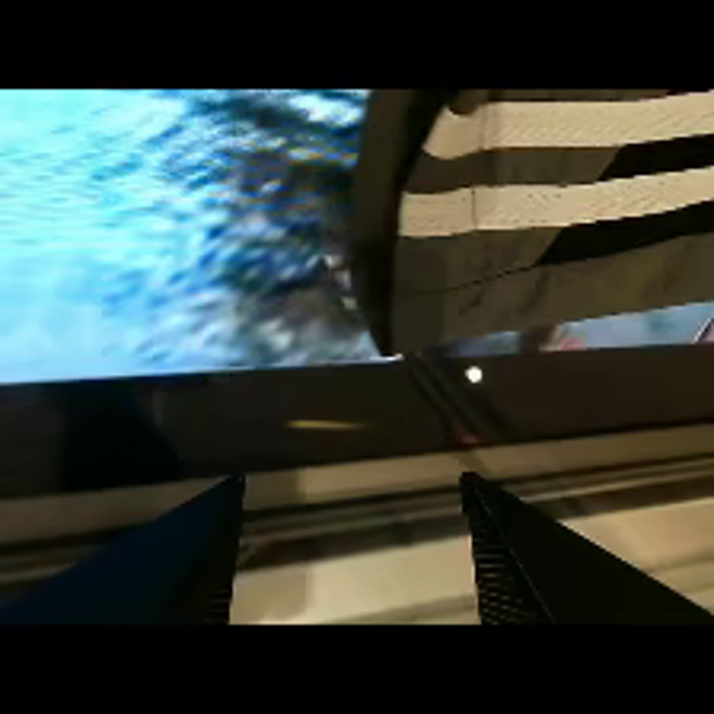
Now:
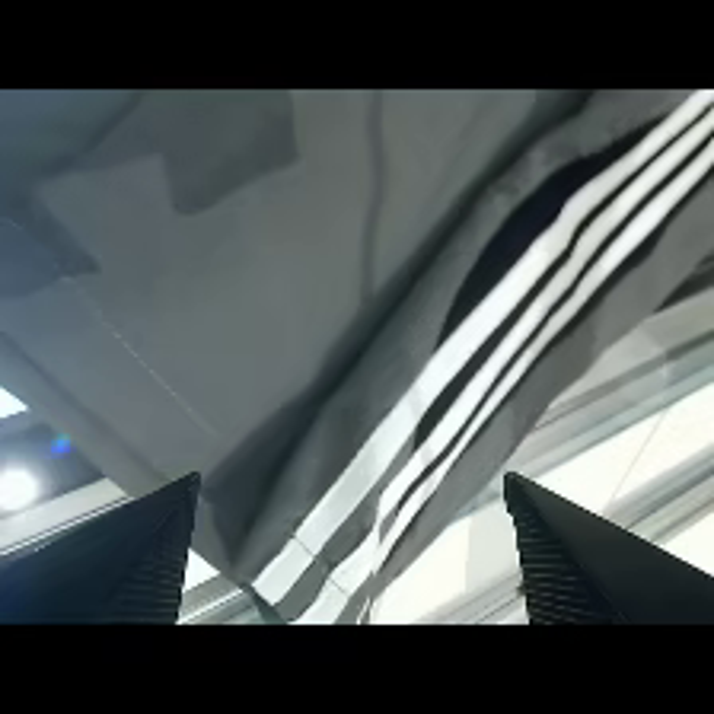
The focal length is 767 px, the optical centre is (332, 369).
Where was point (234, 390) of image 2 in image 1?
out of view
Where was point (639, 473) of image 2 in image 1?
out of view
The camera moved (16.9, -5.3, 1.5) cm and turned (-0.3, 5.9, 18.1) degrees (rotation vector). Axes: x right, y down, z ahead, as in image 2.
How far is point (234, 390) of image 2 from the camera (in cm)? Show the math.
Match in image 1: out of view, so can't triangulate
Depth by eye ≈ 26.1 cm
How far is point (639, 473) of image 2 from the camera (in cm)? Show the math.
Match in image 1: out of view, so can't triangulate
Depth by eye ≈ 39.7 cm
